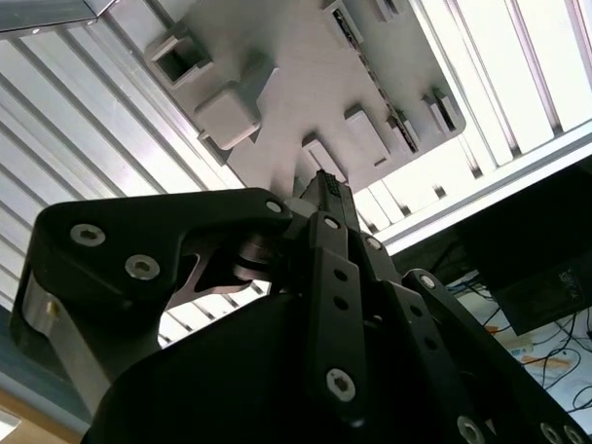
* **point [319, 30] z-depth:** 0.312 m.
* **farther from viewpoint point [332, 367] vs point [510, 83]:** Point [510, 83].
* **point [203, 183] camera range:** 0.398 m.
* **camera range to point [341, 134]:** 0.358 m.
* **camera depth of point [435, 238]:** 1.378 m.
